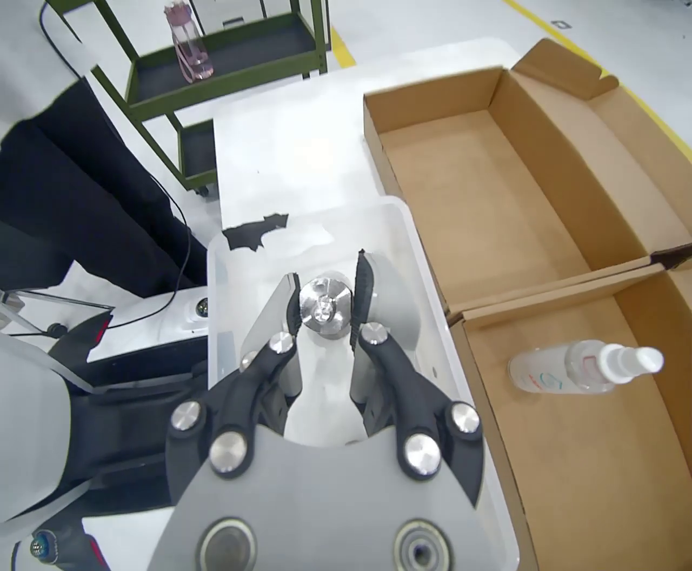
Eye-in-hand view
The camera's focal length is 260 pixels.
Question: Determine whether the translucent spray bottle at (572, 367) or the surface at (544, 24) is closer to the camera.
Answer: translucent spray bottle at (572, 367)

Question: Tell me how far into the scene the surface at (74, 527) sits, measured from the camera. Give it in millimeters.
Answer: 427

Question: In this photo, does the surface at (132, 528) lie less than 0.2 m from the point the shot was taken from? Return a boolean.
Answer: false

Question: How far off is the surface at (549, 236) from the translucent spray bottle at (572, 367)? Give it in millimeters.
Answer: 198

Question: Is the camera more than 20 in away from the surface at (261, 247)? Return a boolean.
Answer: false

